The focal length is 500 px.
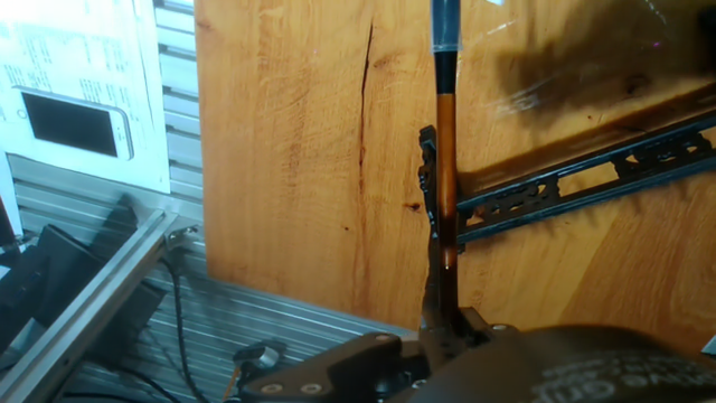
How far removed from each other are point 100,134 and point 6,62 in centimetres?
11.9

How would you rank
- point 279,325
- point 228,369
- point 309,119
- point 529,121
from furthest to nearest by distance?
point 228,369
point 279,325
point 309,119
point 529,121

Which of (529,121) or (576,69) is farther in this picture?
(529,121)

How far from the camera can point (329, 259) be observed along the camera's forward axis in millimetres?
618

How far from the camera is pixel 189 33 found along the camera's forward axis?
0.491 metres

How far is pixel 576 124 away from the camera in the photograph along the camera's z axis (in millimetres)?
464

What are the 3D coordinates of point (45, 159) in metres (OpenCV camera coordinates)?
(-0.389, -0.054, 0.618)

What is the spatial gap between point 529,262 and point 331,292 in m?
0.247

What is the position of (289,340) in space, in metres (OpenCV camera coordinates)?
(-0.109, 0.197, 0.727)

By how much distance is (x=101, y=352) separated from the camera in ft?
2.659

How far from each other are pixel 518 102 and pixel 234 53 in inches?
10.74

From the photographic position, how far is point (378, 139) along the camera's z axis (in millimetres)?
512

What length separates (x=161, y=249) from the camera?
604 mm

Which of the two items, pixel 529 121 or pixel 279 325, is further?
pixel 279 325

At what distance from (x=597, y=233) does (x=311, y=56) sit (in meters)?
0.339

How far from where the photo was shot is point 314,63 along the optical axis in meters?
0.480

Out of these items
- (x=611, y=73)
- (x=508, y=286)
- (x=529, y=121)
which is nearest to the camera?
(x=611, y=73)

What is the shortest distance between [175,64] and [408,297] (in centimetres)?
37.3

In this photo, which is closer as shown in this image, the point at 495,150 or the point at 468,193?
the point at 495,150

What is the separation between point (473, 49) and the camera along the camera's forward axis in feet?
1.457

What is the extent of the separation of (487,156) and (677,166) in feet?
0.589

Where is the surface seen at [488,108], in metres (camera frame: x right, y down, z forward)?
(0.114, -0.089, 0.471)

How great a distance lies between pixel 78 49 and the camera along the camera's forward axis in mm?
522
